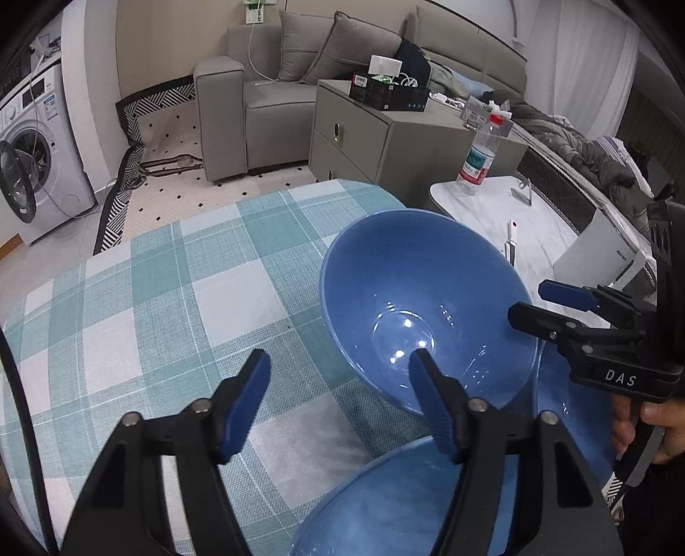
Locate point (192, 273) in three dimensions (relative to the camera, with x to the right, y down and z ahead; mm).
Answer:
(-154, -11, 242)

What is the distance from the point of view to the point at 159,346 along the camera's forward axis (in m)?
0.192

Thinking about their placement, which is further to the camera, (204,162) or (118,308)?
(204,162)

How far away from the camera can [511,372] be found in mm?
150

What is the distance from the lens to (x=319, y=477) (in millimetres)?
156

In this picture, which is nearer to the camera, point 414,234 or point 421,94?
point 414,234

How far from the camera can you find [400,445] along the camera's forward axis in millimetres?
178

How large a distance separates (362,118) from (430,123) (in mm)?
167

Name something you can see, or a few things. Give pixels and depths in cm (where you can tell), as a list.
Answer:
- large blue bowl (420,308): 23.1 cm
- grey cabinet (385,146): 53.2 cm
- white appliance (599,252)
- sofa (266,99): 86.8 cm
- teal checked tablecloth (171,300): 22.0 cm

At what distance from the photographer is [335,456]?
16.8 cm

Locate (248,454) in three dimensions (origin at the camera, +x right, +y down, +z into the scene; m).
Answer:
(-0.069, 0.128, 0.158)

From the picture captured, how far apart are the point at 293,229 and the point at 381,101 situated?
0.425m

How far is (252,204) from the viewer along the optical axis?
12.29 inches

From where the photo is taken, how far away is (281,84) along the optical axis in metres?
1.024

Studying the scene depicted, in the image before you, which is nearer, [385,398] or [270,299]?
[385,398]

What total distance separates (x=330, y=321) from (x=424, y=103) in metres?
0.691

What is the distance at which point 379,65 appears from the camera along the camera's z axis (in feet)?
1.949
